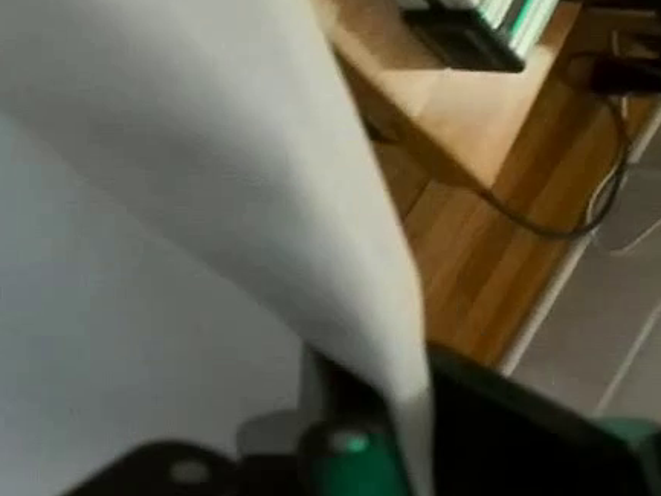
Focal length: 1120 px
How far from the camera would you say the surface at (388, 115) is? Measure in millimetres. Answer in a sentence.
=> The surface at (388, 115) appears at a camera distance of 475 mm.
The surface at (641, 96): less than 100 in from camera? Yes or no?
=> yes
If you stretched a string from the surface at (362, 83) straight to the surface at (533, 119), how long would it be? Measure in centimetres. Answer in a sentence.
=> The Euclidean distance from the surface at (362, 83) to the surface at (533, 119) measures 120.2 cm.
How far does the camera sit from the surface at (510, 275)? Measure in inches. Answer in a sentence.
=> The camera is separated from the surface at (510, 275) by 65.3 in.
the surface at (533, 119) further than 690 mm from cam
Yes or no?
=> yes
